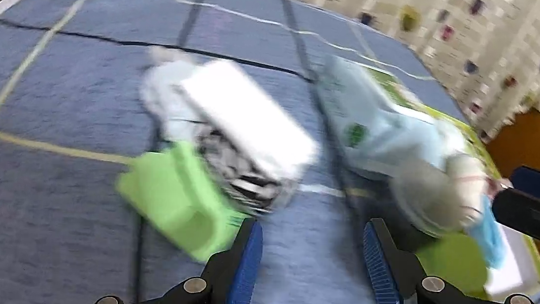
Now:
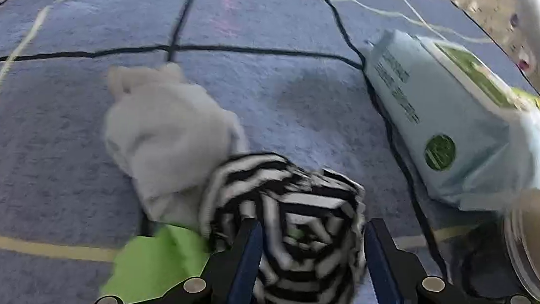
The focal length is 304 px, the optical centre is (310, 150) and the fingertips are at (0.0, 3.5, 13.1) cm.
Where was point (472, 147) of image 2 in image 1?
[376, 132]
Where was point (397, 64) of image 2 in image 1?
[336, 79]
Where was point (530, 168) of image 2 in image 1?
[426, 154]
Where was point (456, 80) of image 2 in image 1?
[369, 88]
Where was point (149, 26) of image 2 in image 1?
[160, 30]
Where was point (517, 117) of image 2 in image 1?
[413, 114]
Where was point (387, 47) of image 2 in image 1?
[331, 68]
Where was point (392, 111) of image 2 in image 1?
[328, 110]
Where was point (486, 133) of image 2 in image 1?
[387, 123]
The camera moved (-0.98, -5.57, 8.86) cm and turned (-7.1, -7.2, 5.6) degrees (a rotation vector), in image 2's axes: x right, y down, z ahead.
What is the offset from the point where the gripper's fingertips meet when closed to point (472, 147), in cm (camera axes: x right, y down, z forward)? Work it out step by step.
Same point in image 1: (376, 132)
Lens distortion: noticeable, but triangulation still works here
Without the rotation = (376, 132) rotated by (7.1, 7.2, -5.6) degrees = (415, 84)
Disparity in y = 84 - 147 = -63 px
Pixels from centre = 84 - 150 = -66 px
Depth = (focal length * move down - pixels from centre * move ahead) / disparity = (304 * (-5.57) - (-66) * 8.86) / (-63) = (-1693.28 - (-584.76)) / (-63) = -1108.52 / (-63) = 17.6 cm
Right of the camera ~ 10.5 cm
Down from the camera ~ -0.1 cm
From the fingertips = (right, down, depth) - fingertips = (10.5, -0.1, 17.6) - (0.0, 3.5, 13.1) = (10.5, -3.6, 4.5) cm
Between the fingers? no
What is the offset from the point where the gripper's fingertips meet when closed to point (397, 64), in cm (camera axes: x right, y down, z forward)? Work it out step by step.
Same point in image 1: (336, 79)
Lens distortion: too large to triangulate
Depth by eye ~ 22.2 cm
Right of the camera ~ 6.8 cm
Down from the camera ~ -6.6 cm
From the fingertips = (right, down, depth) - fingertips = (6.8, -6.6, 22.2) - (0.0, 3.5, 13.1) = (6.8, -10.1, 9.1) cm
Between the fingers? no
